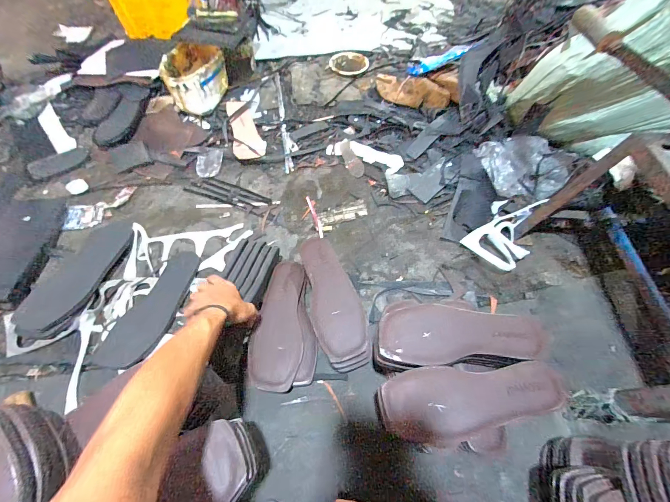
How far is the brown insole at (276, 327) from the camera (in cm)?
57.8
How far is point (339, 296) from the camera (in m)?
0.574
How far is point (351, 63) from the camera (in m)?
1.067
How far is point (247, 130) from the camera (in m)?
0.921
